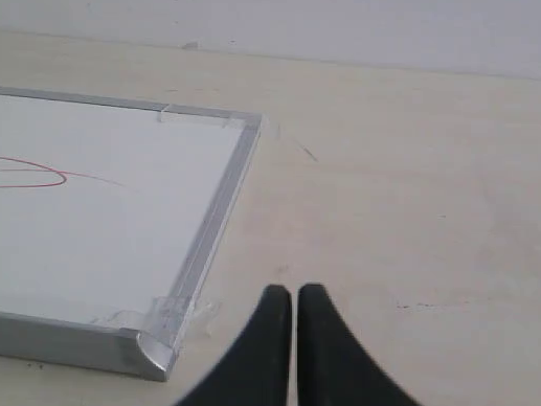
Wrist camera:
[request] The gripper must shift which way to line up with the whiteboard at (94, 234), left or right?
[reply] left
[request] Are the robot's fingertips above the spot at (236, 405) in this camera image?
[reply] yes
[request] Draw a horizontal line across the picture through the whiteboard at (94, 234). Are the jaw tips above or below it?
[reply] below
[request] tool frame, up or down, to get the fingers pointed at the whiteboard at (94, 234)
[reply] down
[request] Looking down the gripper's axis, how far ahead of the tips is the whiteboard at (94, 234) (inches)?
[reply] 9.7 in
